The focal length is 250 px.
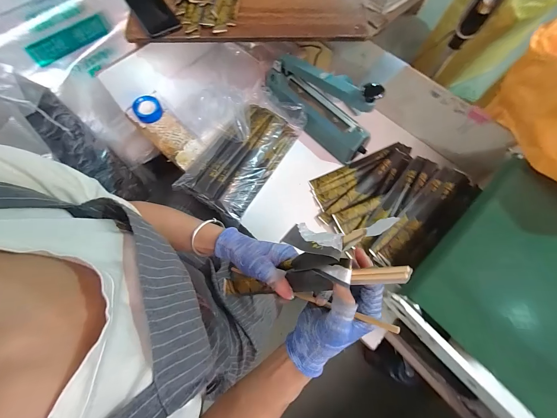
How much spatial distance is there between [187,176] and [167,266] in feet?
1.132

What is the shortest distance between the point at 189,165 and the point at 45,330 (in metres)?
0.495

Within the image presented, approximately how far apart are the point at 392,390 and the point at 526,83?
3.714ft

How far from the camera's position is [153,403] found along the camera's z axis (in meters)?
0.181

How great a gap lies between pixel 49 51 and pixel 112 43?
0.202 metres

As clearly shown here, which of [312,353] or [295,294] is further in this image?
[295,294]

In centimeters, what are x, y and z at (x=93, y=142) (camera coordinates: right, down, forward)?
(-55.6, -20.1, 74.6)

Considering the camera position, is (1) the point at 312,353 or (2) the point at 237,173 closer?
(1) the point at 312,353

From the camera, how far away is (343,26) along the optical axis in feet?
1.879

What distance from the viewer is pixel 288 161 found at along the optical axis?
2.042ft

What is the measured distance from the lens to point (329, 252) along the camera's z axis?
0.245 meters

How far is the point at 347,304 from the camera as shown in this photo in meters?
0.233

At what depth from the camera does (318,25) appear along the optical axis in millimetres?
571

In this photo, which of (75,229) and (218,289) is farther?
(218,289)

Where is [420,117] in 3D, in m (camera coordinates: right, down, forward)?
(0.358, -0.231, 0.625)

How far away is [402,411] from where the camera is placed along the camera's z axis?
0.945 metres

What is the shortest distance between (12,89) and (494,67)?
2.020 metres

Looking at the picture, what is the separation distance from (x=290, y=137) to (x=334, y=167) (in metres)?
0.132

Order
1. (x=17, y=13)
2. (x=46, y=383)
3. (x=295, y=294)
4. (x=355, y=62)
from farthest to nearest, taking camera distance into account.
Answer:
(x=17, y=13) > (x=355, y=62) > (x=295, y=294) > (x=46, y=383)

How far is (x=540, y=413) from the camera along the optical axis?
0.346 metres

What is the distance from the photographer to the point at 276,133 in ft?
1.968

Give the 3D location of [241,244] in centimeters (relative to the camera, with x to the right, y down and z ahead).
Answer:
(-4.9, 4.8, 33.2)

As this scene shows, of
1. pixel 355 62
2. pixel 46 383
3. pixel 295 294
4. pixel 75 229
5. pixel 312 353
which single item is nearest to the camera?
pixel 46 383
